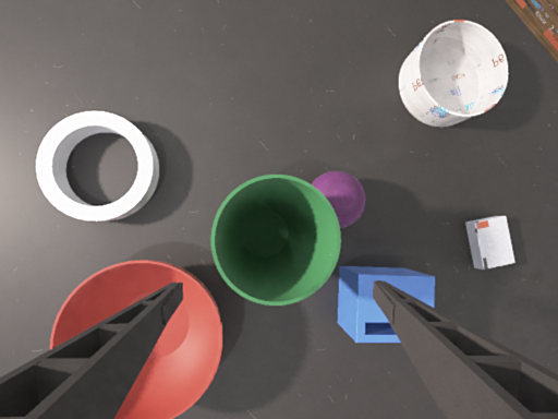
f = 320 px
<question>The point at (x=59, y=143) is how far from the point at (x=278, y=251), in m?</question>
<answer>0.23 meters</answer>
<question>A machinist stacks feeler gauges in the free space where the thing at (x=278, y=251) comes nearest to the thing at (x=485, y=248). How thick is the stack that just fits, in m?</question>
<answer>0.20 meters</answer>
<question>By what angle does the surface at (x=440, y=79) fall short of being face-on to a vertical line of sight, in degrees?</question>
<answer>0°</answer>
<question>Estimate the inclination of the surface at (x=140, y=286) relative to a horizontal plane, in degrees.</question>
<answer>31°</answer>
